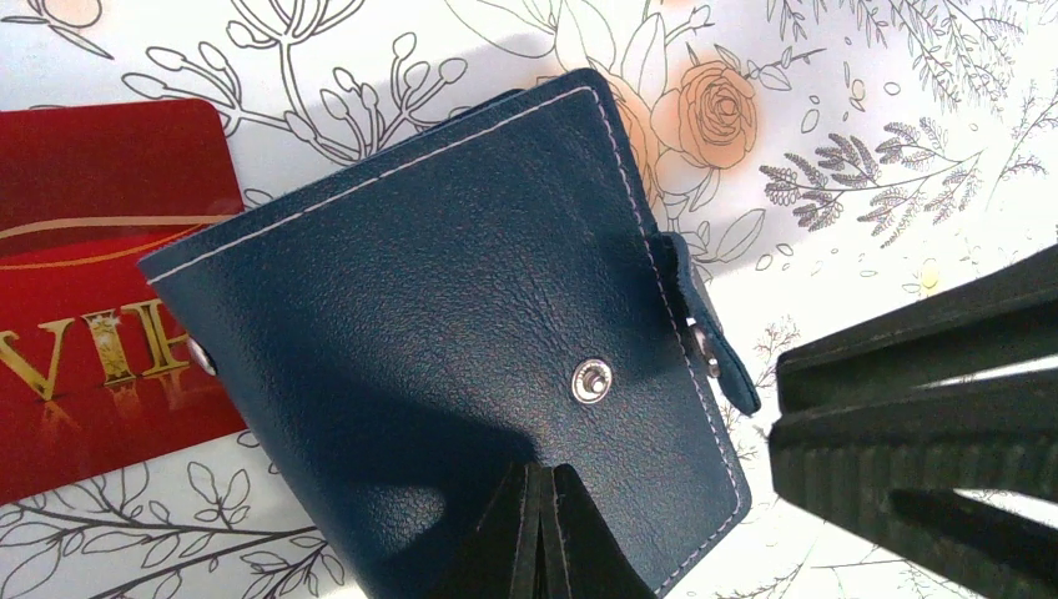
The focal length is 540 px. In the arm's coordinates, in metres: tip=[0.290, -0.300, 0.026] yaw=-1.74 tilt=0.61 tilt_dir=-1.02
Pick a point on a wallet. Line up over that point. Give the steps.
Wallet: pixel (462, 337)
Where the gripper would land: (499, 460)
Gap right in the image ≈ -0.014 m
Gap up in the image ≈ 0.029 m
Image right, in the arm's axes = (cos(yaw), sin(yaw)) = (cos(-1.74), sin(-1.74)) = (-0.168, -0.986)
Image up, in the arm's axes = (-sin(yaw), cos(yaw)) = (0.986, -0.168)
Move = gap right × image right + gap up × image up = -0.014 × (-0.168, -0.986) + 0.029 × (0.986, -0.168) = (0.031, 0.009) m
Goal = tip + move = (0.290, -0.300) + (0.031, 0.009) = (0.321, -0.291) m
Distance to move = √(0.031² + 0.009²) = 0.032 m
Lined up already (within 0.02 m)? 0.032 ≥ 0.02, so no
